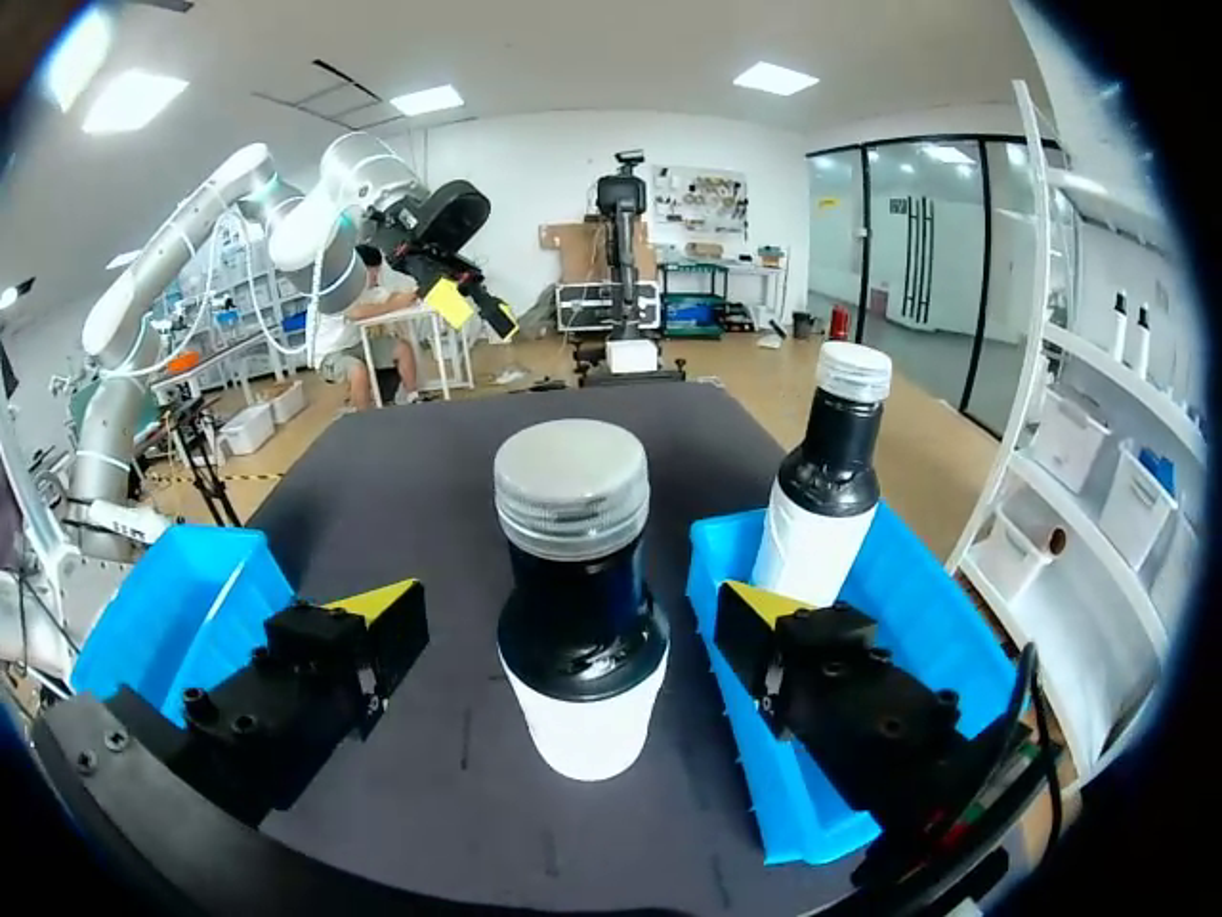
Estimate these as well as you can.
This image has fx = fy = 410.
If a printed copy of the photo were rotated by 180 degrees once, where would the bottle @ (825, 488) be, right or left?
Left
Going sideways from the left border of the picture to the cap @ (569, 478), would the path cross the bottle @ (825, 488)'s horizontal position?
No
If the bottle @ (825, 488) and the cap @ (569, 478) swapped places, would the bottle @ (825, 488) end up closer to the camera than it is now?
Yes
